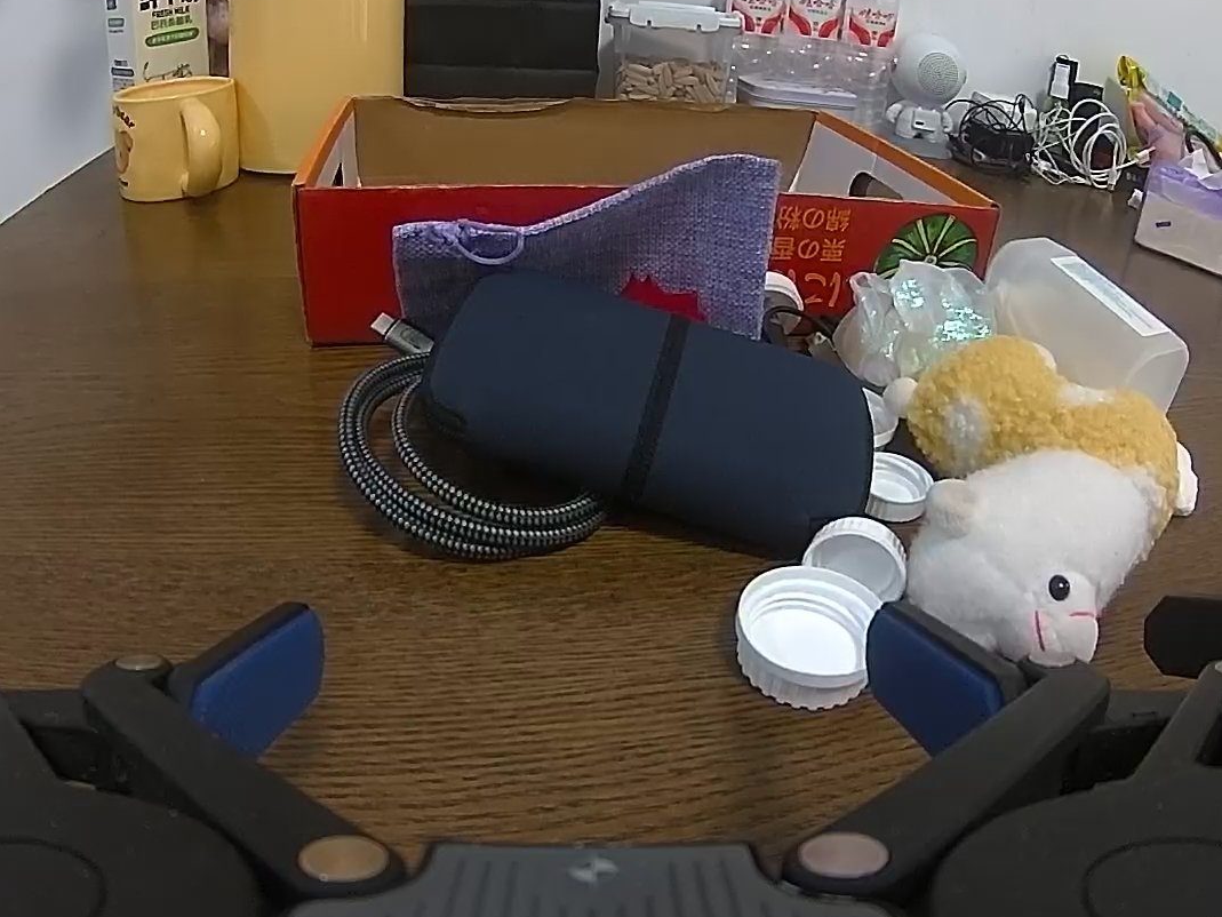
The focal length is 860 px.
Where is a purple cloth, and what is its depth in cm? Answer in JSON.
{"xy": [681, 241], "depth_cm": 32.3}
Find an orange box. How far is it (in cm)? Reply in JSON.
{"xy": [860, 205], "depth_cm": 37.1}
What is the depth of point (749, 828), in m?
0.18
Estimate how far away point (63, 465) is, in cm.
27.3
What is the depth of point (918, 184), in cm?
45.5
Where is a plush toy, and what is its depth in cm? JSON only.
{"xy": [1062, 484], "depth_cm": 21.6}
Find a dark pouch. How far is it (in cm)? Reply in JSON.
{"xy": [739, 437], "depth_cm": 25.4}
